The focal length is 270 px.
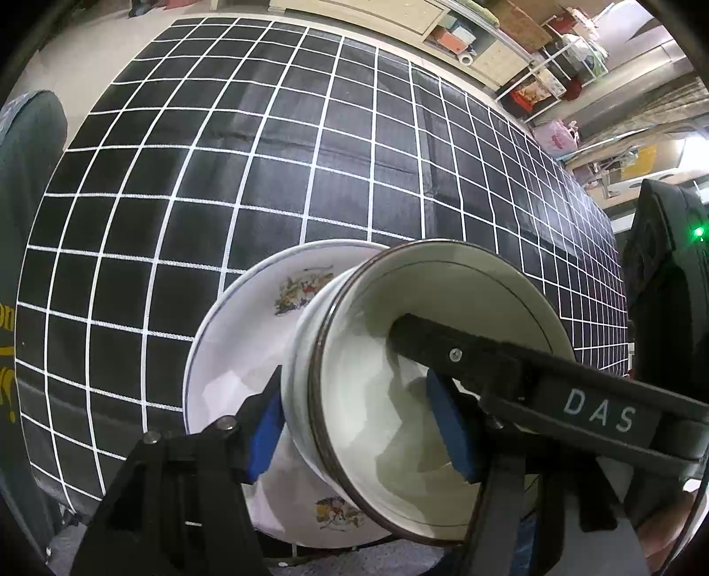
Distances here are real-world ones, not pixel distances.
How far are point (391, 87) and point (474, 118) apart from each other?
0.464ft

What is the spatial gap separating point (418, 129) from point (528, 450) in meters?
0.300

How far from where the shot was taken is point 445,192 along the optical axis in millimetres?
247

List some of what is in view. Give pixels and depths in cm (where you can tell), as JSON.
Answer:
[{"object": "white grid", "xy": [274, 147], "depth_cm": 18.5}, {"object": "white bowl", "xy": [367, 421]}, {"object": "white plate", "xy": [239, 354], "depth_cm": 12.2}]

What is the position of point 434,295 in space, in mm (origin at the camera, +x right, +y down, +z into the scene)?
(37, -1, 125)

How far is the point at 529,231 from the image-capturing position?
1.002ft

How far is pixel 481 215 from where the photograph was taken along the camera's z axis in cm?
26.5

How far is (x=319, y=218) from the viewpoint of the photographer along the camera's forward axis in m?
0.192

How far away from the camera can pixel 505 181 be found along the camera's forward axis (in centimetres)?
30.3

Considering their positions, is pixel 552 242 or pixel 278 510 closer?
pixel 278 510

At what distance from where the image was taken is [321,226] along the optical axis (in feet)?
0.628

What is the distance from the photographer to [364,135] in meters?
0.221

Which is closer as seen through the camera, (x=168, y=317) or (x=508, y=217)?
(x=168, y=317)

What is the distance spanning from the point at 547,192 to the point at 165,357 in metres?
0.552

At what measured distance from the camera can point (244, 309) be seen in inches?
4.77

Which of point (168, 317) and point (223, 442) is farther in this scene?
point (168, 317)

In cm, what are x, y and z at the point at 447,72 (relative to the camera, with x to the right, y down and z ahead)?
(50.9, -127.1, 108.0)

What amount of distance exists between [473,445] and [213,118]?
10.58 inches
